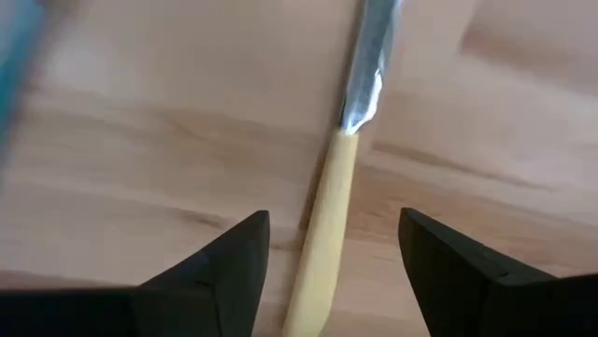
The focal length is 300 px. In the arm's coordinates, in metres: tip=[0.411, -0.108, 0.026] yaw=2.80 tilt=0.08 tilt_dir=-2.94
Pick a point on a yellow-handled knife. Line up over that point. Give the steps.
Yellow-handled knife: pixel (322, 234)
Where the gripper would land: (324, 195)
Gap right in the picture ≈ -0.001 m
Gap up in the picture ≈ -0.019 m
Picture right, in the arm's axes = (cos(yaw), sin(yaw)) = (cos(2.80), sin(2.80)) = (-0.942, 0.335)
Picture up, in the arm's axes = (-sin(yaw), cos(yaw)) = (-0.335, -0.942)
Move = gap right × picture right + gap up × picture up = -0.001 × (-0.942, 0.335) + (-0.019) × (-0.335, -0.942) = (0.007, 0.018) m
Goal = tip + move = (0.411, -0.108) + (0.007, 0.018) = (0.418, -0.090) m
Length of the move = √(0.007² + 0.018²) = 0.019 m
Already lined up (within 0.02 m)? 0.019 < 0.02, so yes
